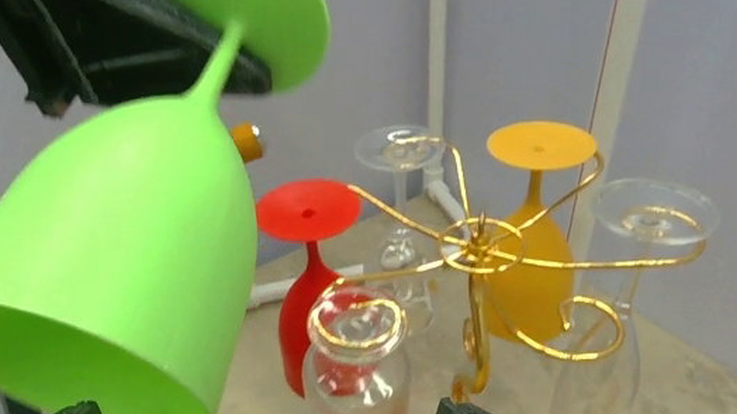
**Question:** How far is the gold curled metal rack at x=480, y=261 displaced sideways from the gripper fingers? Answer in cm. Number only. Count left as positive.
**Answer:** -13.4

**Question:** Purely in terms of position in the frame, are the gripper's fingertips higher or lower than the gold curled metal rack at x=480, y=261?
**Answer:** lower

